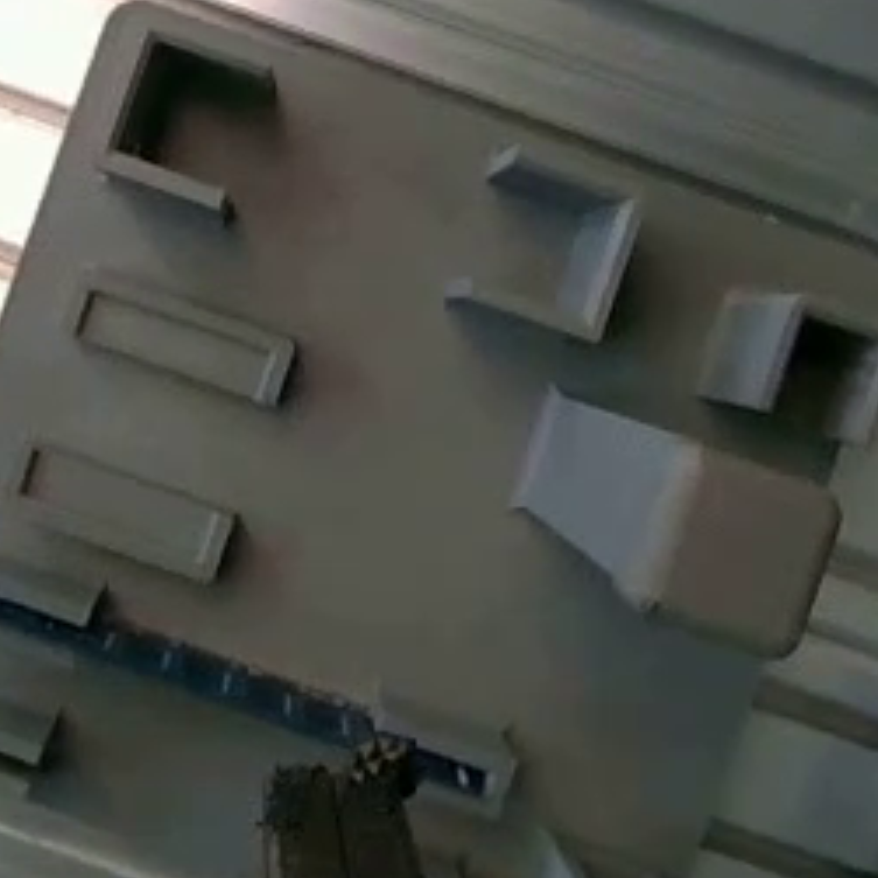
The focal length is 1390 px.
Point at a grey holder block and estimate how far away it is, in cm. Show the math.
Position in the image: (711, 536)
Endpoints: (640, 609), (699, 444)
Size in pixels = sqrt((699 - 640)^2 + (609 - 444)^2) = 175 px
True size ≈ 2.8 cm
Distance = focal length * true size / size in pixels = 1390 * 2.8 / 175 = 22.2 cm
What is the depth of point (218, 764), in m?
0.360
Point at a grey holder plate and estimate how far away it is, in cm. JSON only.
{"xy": [229, 543], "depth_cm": 36.1}
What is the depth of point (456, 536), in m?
0.360
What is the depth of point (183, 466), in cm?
36.1
